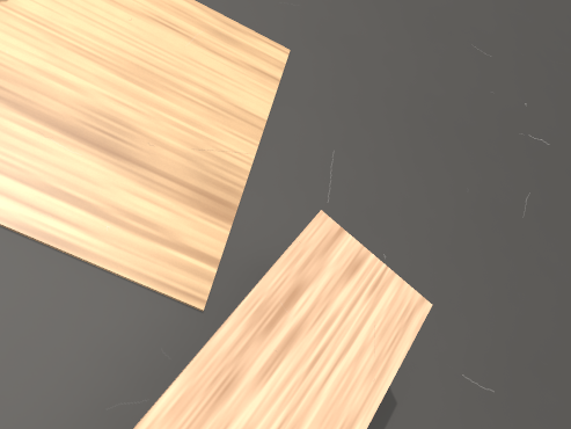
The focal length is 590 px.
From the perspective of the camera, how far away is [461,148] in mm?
426

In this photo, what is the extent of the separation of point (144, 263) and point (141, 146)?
6.8cm

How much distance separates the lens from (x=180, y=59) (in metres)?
0.351

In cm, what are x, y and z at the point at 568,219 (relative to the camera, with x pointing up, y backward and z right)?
(-0.4, -43.5, 20.1)

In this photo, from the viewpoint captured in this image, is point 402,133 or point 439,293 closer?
point 439,293

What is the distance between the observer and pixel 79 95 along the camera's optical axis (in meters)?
0.304

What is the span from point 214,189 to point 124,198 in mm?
49

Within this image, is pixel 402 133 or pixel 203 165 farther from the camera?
pixel 402 133

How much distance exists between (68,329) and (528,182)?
0.339 metres

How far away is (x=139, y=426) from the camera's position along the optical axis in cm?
18.0

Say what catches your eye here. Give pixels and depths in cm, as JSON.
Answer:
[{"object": "block", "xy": [291, 375], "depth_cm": 21.3}]

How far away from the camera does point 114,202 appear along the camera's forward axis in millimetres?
278

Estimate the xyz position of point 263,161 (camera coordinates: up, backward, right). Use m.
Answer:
(0.030, -0.337, -0.013)

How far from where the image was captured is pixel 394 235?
1.147 feet

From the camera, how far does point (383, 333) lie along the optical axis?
241 mm

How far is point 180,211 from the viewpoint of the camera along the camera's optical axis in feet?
0.957

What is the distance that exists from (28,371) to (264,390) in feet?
0.306
